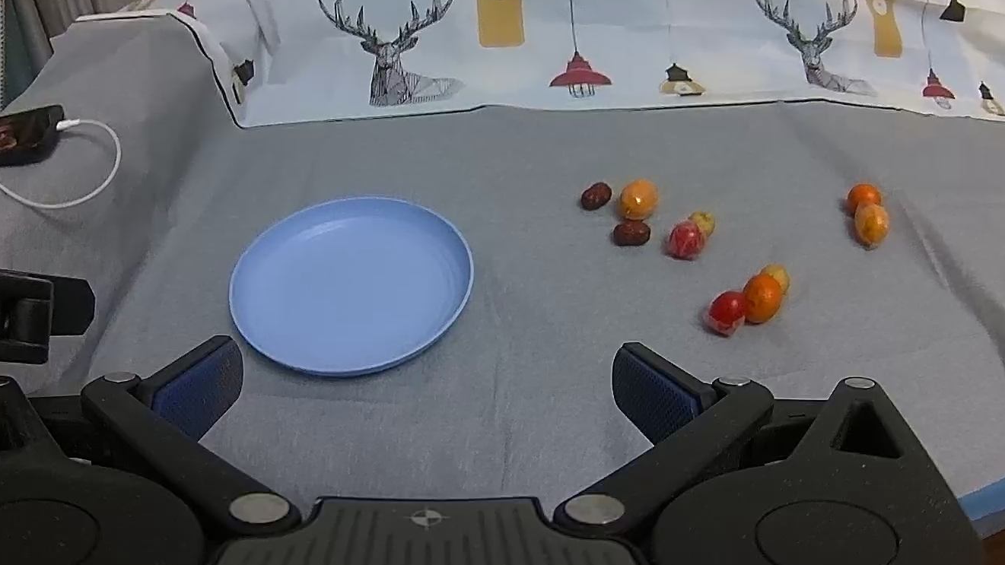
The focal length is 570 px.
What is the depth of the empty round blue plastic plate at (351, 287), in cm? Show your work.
Physical span: about 19.9 cm
Edge pixels: (229, 305), (474, 270)
Apparent span = sqrt((474 - 229)^2 + (305 - 270)^2) = 247 px
Depth = focal length * physical span / apparent span = 570 * 19.9 / 247 = 45.9 cm
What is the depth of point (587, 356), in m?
0.395
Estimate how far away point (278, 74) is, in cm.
76.9
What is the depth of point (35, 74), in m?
0.876
